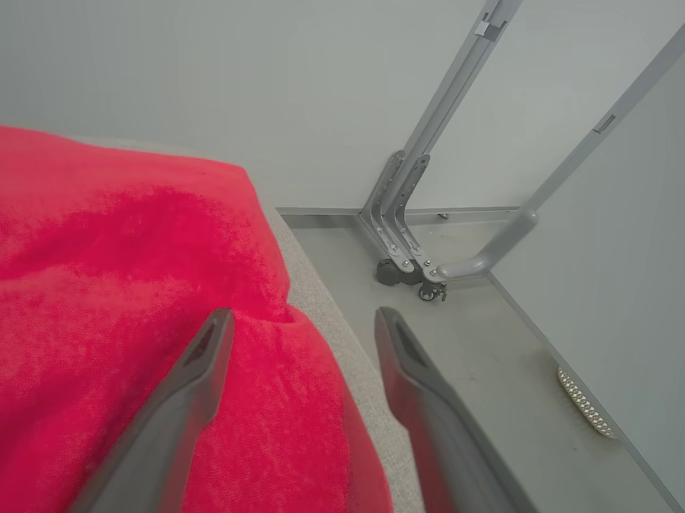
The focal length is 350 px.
Q1. What's the z-distance of point (391, 227) from the camera? (Unit: centimetres) A rough figure will do. Spell it out.
A1. ninety-six centimetres

Q2. How far away does point (575, 334) sit from the point where this was shot? (Unit: centimetres) A rough figure will do. Spell it out.
A2. sixty-nine centimetres

Q3. How far does point (646, 359) lie from the point of view of this shot? (Unit: centimetres) A rough figure will do. Spell it out.
A3. sixty-one centimetres

Q4. Point (571, 231) and point (575, 334): distance? (Unit: centimetres) A rough figure will do. Spell it out.
A4. nineteen centimetres

